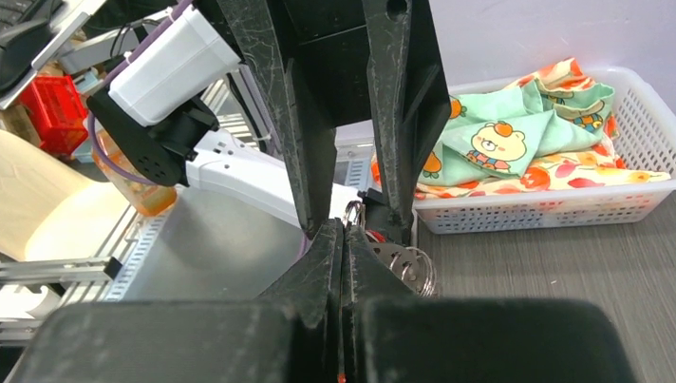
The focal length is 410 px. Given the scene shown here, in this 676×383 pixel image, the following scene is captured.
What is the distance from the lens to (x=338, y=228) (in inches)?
5.39

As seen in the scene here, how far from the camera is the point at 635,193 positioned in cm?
44.0

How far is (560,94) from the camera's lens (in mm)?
588

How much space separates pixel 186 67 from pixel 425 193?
0.306 m

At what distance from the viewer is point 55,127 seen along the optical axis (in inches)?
99.21

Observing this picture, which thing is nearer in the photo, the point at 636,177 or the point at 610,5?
the point at 636,177

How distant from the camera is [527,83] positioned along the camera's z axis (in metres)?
0.604

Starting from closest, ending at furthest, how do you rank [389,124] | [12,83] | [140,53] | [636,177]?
[389,124]
[140,53]
[12,83]
[636,177]

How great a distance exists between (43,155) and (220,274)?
4.425 feet

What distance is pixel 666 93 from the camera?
0.611 m

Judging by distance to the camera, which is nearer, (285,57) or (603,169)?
(285,57)

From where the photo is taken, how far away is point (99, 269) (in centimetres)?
68.7

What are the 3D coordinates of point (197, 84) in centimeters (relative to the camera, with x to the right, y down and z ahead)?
(-12.2, -9.4, 36.0)

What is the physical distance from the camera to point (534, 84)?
0.591m

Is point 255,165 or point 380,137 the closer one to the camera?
point 380,137

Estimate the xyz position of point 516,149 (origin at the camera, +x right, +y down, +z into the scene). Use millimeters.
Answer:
(243, -57, 547)

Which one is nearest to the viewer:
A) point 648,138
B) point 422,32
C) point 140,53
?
point 422,32

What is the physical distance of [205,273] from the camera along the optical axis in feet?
2.143

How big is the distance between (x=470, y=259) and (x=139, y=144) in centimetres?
42.7

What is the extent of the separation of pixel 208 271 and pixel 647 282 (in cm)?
59.5

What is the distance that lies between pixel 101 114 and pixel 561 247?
560mm

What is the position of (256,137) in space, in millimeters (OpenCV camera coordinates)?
(-149, -100, 762)

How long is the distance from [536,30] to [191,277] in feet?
2.105
